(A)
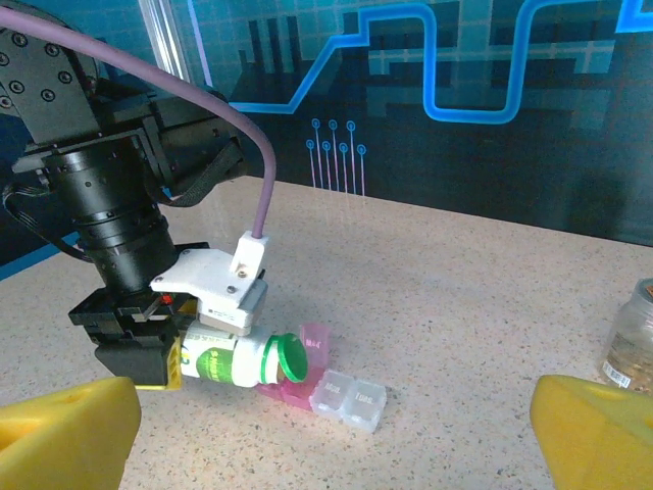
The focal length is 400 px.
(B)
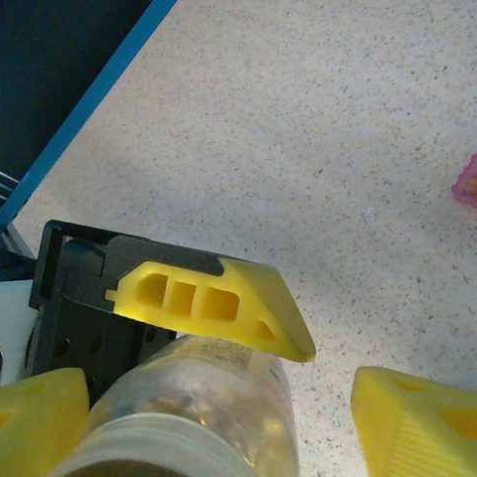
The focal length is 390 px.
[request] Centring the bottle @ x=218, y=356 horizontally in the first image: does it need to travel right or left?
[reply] Right.
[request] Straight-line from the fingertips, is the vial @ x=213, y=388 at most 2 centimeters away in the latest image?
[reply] Yes.
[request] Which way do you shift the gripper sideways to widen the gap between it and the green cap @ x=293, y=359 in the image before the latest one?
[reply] Right.
